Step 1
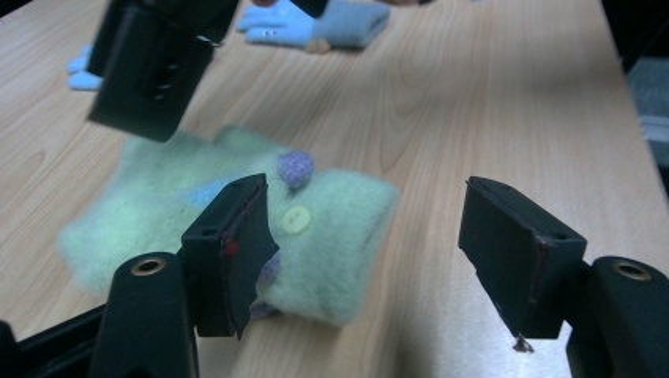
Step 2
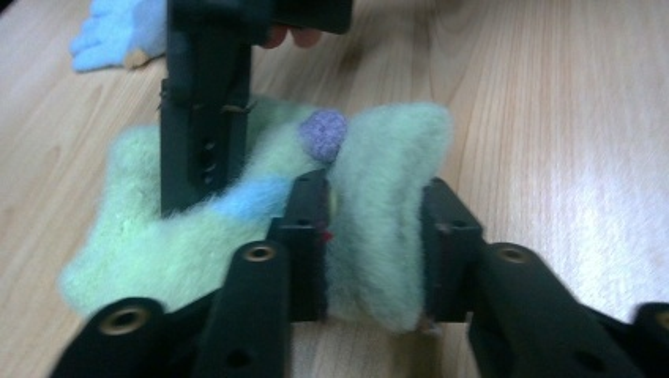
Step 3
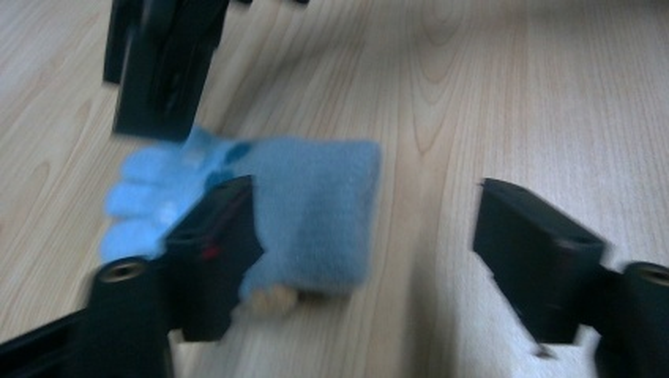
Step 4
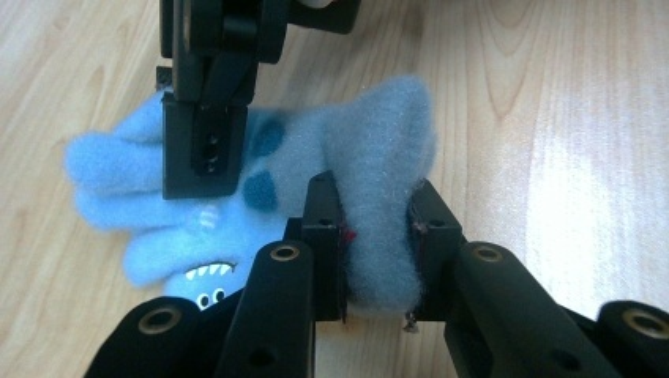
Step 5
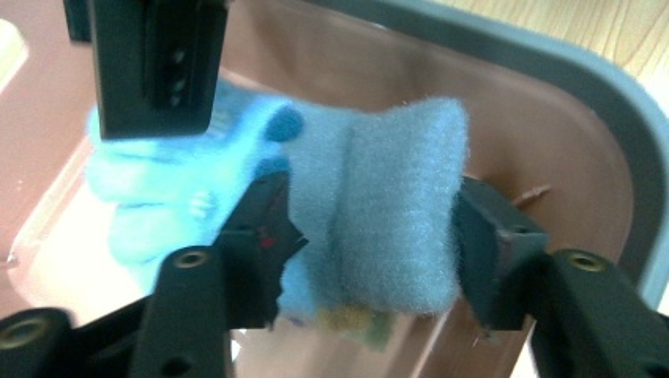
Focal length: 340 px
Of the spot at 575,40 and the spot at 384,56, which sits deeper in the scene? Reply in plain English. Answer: The spot at 575,40, by depth.
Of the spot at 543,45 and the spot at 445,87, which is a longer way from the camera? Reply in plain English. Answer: The spot at 445,87.
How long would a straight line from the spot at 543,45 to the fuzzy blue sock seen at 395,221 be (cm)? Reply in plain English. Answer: I get 6.0 cm.
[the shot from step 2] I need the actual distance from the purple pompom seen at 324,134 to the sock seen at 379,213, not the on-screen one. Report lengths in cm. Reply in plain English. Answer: Roughly 3.2 cm in a straight line.
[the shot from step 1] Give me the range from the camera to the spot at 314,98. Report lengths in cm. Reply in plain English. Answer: Somewhere near 22.8 cm.
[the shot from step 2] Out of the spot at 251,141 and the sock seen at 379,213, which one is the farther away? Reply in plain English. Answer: I think the spot at 251,141.
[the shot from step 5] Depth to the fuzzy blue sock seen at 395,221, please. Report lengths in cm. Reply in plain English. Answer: That's 10.0 cm.
